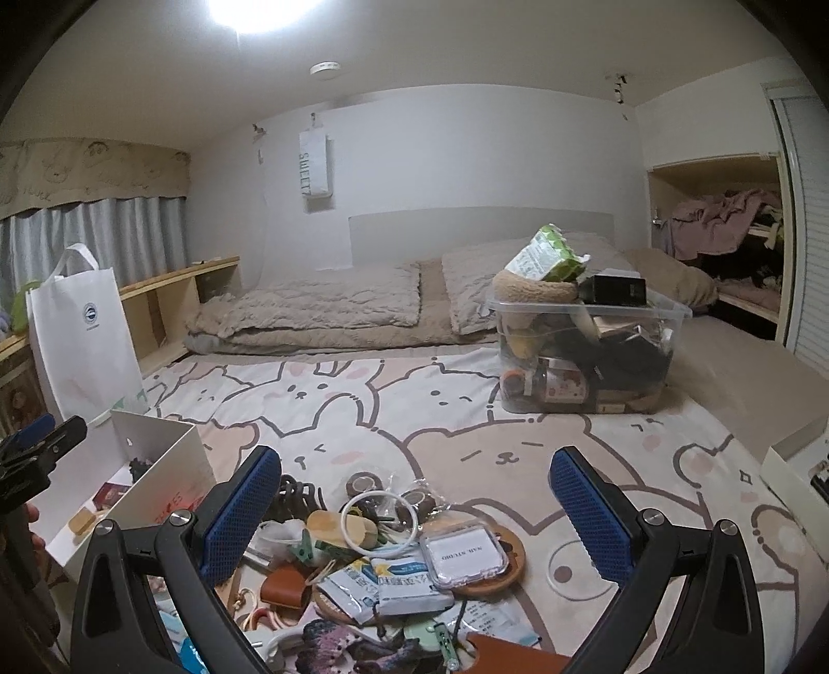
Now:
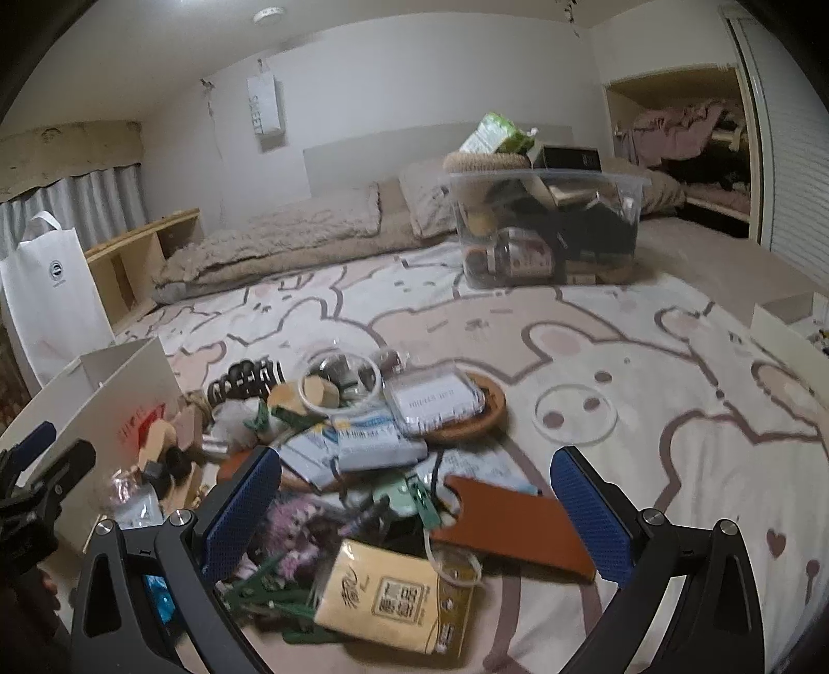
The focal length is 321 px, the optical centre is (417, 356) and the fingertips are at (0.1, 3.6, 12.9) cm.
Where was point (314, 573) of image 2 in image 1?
out of view
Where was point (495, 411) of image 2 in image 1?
[515, 570]
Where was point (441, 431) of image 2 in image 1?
[467, 587]
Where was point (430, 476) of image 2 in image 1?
[454, 623]
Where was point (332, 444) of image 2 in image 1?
[371, 583]
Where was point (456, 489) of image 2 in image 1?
[475, 643]
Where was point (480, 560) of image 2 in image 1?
out of view
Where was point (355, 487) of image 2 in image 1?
[389, 622]
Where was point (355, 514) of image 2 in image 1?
[389, 646]
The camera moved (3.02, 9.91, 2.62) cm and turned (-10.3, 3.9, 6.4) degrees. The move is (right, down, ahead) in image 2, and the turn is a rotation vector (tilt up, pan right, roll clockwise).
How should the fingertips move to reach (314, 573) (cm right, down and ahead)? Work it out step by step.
Same point in image 1: out of view, so can't triangulate
Depth by eye ≈ 15.1 cm
Right of the camera ≈ -6.1 cm
Down from the camera ≈ 12.9 cm
From the fingertips = (right, down, depth) - fingertips = (-6.1, 12.9, 15.1) - (0.1, 3.6, 12.9) = (-6.2, 9.3, 2.2) cm
Between the fingers? no
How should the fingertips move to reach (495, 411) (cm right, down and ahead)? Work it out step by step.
Same point in image 1: (515, 570)
Lens distortion: too large to triangulate
Depth by eye ≈ 25.2 cm
Right of the camera ≈ 6.3 cm
Down from the camera ≈ 4.4 cm
From the fingertips = (right, down, depth) - fingertips = (6.3, 4.4, 25.2) - (0.1, 3.6, 12.9) = (6.2, 0.8, 12.3) cm
Between the fingers? no
